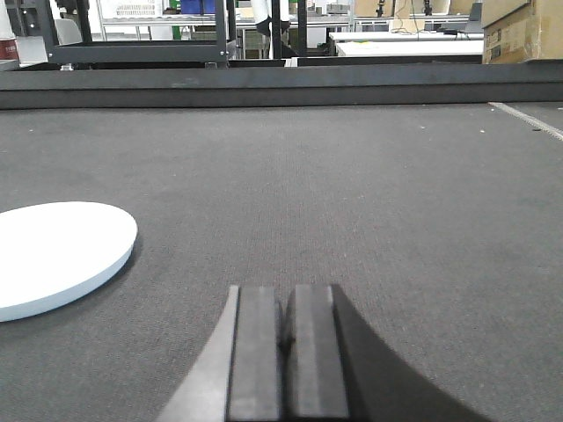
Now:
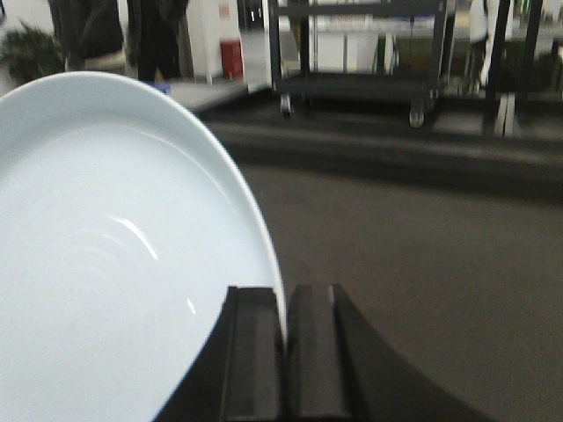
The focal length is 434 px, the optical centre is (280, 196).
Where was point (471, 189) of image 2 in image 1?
[261, 105]
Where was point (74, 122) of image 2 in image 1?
out of view
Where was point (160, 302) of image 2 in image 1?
out of view
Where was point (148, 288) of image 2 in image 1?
out of view
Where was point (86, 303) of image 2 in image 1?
out of view
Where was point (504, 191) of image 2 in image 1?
[290, 103]
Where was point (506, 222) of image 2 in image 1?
[293, 120]
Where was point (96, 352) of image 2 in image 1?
out of view
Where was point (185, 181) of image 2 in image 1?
out of view
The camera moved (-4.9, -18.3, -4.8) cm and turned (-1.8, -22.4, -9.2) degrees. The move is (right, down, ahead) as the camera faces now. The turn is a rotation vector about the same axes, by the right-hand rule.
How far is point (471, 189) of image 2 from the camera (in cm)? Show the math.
Match in image 1: (261, 105)
Lens distortion: small
Without the rotation = (261, 105) rotated by (1.8, 22.4, 9.2) degrees = (455, 96)
Parallax in y = 96 - 189 = -93 px
Pixels from centre = 96 - 196 = -100 px
Depth = (focal length · move down - pixels from centre · move ahead) / parallax = (434 · (-18.3) - (-100) · (-4.8)) / (-93) = (-7942.2 - 480) / (-93) = -8422.2 / (-93) = 90.6 cm
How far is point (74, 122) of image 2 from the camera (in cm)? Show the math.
Match in image 1: out of view, so can't triangulate
Depth by eye ≈ 18.3 cm
